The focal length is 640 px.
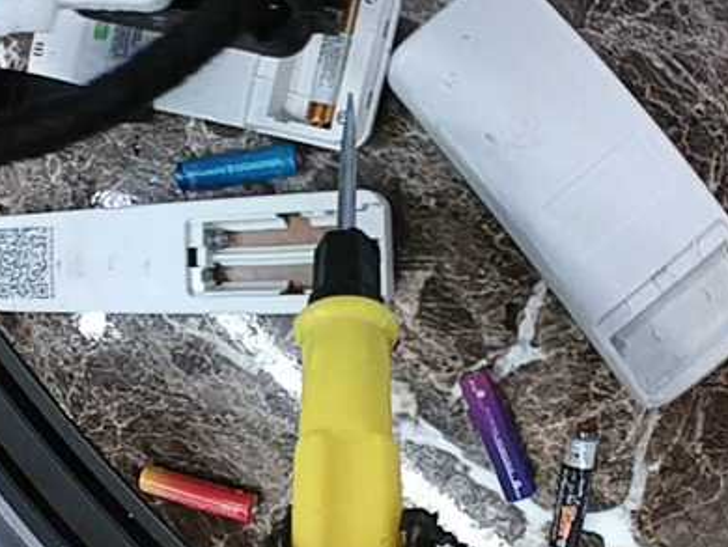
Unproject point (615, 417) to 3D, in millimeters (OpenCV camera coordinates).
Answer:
(78, 45, 186)

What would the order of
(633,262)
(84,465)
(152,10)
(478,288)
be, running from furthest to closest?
1. (84,465)
2. (478,288)
3. (633,262)
4. (152,10)

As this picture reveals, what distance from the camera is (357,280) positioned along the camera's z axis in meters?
0.113

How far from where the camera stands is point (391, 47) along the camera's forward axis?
0.184 metres

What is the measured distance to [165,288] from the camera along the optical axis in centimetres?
19.3

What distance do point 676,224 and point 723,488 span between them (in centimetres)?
9.0

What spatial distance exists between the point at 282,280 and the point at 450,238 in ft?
0.174

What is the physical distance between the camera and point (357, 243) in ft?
0.392

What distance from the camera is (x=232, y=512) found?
0.203m

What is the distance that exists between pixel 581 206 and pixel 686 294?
40 mm

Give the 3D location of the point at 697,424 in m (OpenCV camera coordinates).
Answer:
(0.105, 0.049, 0.181)

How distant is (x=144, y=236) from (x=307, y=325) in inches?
4.15

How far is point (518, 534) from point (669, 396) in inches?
2.61

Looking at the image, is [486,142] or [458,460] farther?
[458,460]

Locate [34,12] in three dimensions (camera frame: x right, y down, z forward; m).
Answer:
(-0.051, -0.040, 0.084)

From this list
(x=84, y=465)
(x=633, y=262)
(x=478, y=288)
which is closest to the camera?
(x=633, y=262)

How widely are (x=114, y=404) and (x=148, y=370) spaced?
0.069ft

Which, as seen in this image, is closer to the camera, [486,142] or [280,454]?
[486,142]

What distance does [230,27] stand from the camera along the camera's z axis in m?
0.069

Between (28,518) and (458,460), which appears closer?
(458,460)

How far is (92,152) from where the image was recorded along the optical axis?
22.1 cm

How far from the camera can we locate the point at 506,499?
0.610ft

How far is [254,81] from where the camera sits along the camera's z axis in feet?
0.614
